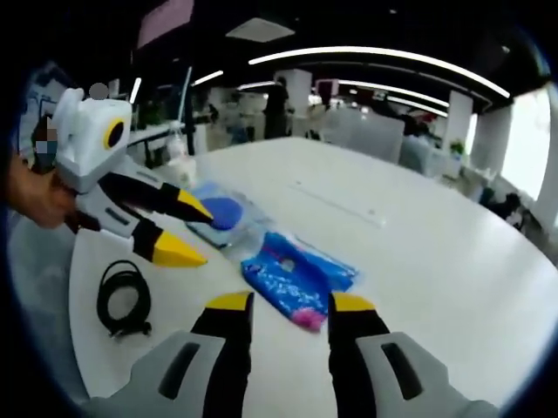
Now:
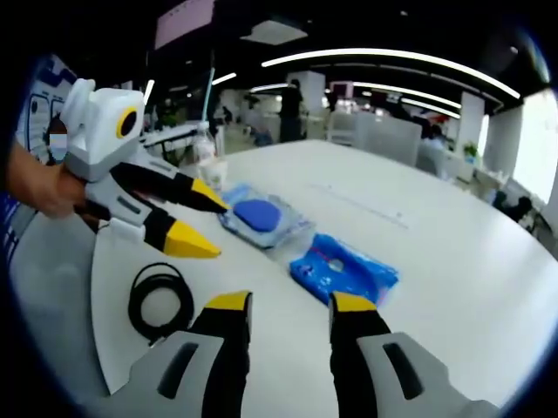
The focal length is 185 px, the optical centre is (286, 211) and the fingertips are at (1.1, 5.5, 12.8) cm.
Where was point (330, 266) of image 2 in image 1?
[281, 266]
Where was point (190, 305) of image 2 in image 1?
[148, 299]
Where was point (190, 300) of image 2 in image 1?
[147, 294]
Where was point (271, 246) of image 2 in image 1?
[225, 245]
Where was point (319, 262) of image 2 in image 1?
[271, 262]
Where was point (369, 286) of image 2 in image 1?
[322, 287]
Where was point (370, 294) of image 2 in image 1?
[320, 296]
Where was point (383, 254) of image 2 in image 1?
[346, 253]
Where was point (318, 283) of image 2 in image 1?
[269, 283]
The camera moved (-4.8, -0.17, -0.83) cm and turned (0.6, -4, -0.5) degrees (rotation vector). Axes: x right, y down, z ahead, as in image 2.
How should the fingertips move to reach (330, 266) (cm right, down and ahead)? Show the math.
In image 1: (281, 266)
Lens distortion: small
With the camera's turn undone = (281, 266) rotated by (-0.6, 4, 0.5) degrees = (293, 268)
Shift in x = 293 - 330 = -37 px
Pixels from centre = 293 - 286 = 7 px
Depth = (focal length × move right - pixels from centre × move ahead) / shift = (185 × (-4.8) - 7 × (-0.83)) / (-37) = (-888 - (-5.81)) / (-37) = -882.19 / (-37) = 23.8 cm
Right of the camera ≈ 5.8 cm
Down from the camera ≈ 7.4 cm
Offset = (right, down, depth) - fingertips = (5.8, 7.4, 23.8) - (1.1, 5.5, 12.8) = (4.7, 1.9, 11.0) cm
Between the fingers? no
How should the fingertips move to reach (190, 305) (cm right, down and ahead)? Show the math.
In image 1: (148, 299)
Lens distortion: too large to triangulate
Depth by eye ≈ 17.8 cm
Right of the camera ≈ -11.4 cm
Down from the camera ≈ 11.2 cm
Offset = (right, down, depth) - fingertips = (-11.4, 11.2, 17.8) - (1.1, 5.5, 12.8) = (-12.5, 5.7, 5.0) cm
Between the fingers? no
